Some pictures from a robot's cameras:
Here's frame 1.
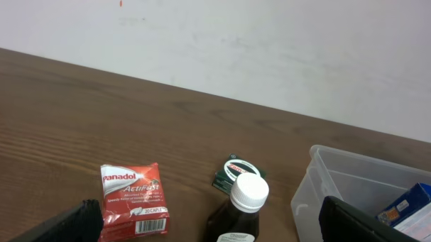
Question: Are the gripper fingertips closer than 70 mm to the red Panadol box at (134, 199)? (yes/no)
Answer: no

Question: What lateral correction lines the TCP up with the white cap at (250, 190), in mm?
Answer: 38 mm right

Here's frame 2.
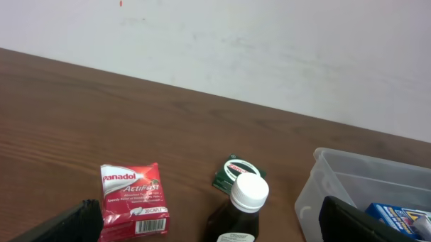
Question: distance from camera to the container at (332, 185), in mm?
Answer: 254 mm

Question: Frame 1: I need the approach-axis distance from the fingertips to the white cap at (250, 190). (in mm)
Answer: 80 mm

